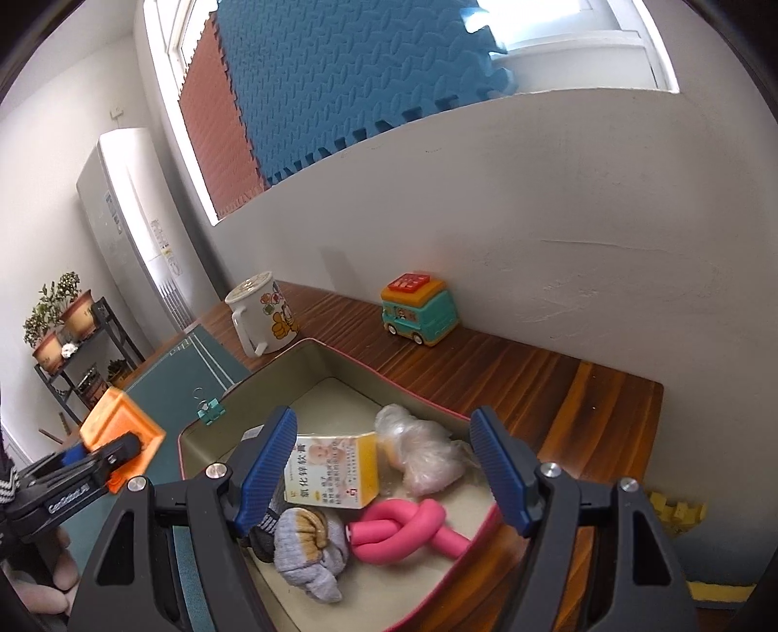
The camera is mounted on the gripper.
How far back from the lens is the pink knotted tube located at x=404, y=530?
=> 0.136 m
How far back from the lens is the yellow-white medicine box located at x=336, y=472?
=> 0.156 m
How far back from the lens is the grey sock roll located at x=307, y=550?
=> 0.136 m
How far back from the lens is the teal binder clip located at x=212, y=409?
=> 0.244 m
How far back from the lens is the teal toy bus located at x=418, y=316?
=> 0.304 m
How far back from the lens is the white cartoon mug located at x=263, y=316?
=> 0.400 m
